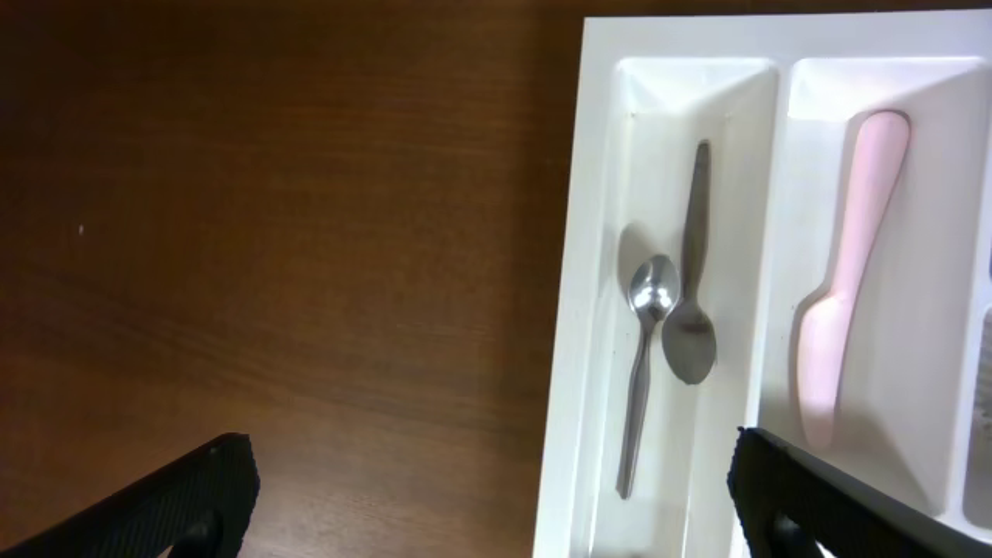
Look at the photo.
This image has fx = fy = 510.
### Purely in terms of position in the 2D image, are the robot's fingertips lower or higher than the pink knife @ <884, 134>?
lower

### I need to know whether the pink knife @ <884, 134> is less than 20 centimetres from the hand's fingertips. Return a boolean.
false

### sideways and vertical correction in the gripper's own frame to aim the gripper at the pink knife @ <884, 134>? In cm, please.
19.6 to the right, then 2.8 up

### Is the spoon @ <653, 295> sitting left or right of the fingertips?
right

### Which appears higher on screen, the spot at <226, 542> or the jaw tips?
the jaw tips

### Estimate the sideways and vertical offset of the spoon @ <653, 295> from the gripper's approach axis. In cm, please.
8.1 to the right, then 4.9 down

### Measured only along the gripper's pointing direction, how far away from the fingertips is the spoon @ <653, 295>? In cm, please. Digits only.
15.9

